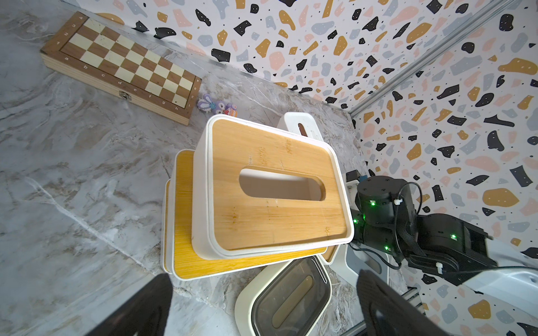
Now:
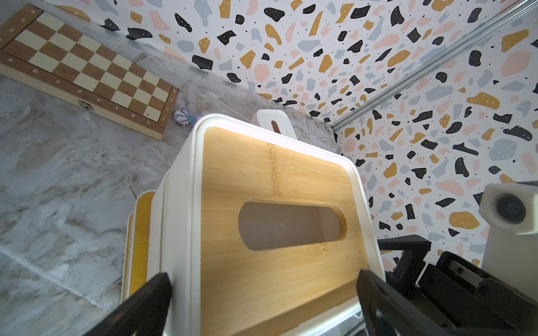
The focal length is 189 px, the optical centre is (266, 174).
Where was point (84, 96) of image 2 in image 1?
[123, 87]
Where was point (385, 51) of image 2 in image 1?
[403, 26]
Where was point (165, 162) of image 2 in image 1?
[192, 145]
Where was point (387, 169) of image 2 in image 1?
[411, 151]
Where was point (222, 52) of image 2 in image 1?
[239, 43]
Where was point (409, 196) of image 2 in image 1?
[436, 177]
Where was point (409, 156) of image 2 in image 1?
[435, 135]
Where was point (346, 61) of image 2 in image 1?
[362, 41]
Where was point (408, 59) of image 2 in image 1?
[430, 32]
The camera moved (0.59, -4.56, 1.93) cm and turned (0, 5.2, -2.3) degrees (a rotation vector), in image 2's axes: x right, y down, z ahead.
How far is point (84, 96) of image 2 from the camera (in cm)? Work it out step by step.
Match in image 1: (123, 87)
Lens distortion: small
With the camera's turn undone = (123, 87) rotated by (0, -5.2, 2.3) degrees = (98, 74)
Disparity in y = 74 - 96 = -22 px
Pixels from centre = 74 - 174 = -100 px
Depth = (focal length × move down - pixels from centre × move ahead) / disparity = (189 × (-4.56) - (-100) × 1.93) / (-22) = (-861.84 - (-193)) / (-22) = -668.84 / (-22) = 30.4 cm
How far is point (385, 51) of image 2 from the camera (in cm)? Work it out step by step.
Match in image 1: (403, 26)
Lens distortion: small, but non-square pixels can throw off triangulation
Estimated depth ≈ 59.3 cm
